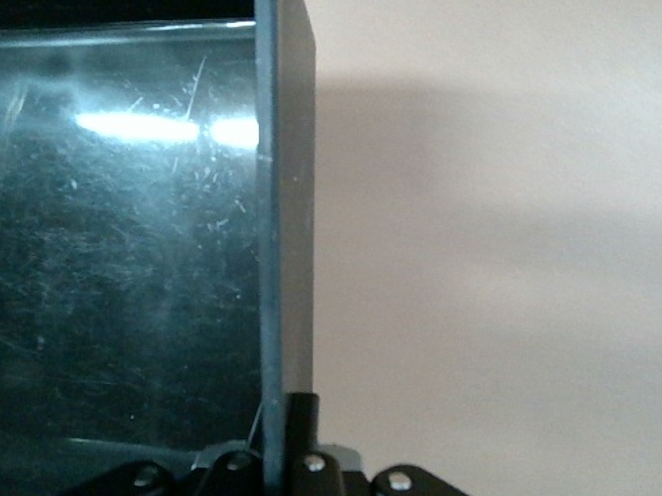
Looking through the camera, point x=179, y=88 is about 8.1 in away.
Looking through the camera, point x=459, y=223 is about 12.0 in away.
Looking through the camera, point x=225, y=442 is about 8.6 in away.
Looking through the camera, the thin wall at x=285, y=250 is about 4.7 in away.
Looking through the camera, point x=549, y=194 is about 11.7 in away.
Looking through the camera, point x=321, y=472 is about 4.5 in away.
